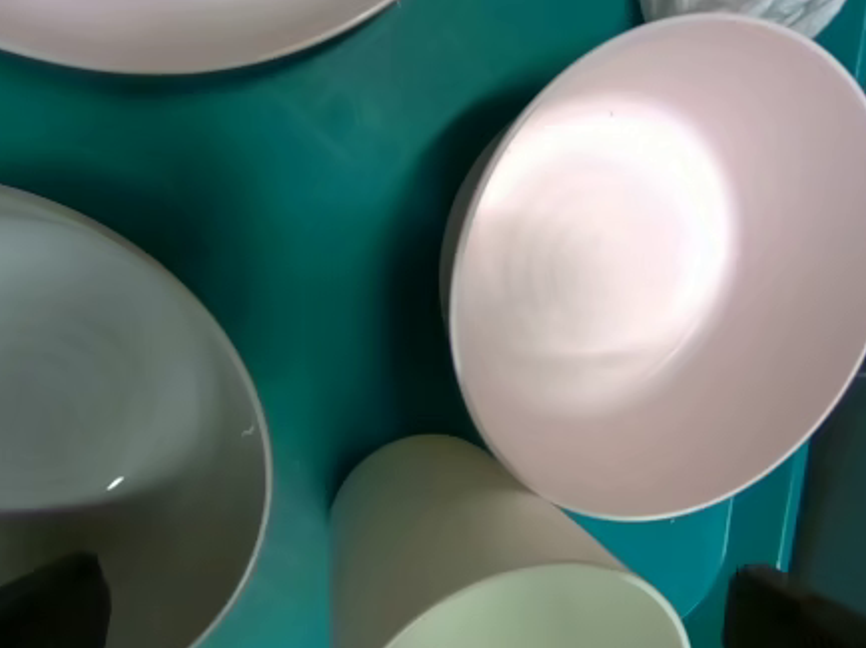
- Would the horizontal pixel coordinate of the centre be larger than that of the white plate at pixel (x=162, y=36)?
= yes
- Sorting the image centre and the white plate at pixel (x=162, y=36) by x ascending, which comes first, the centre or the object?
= the object
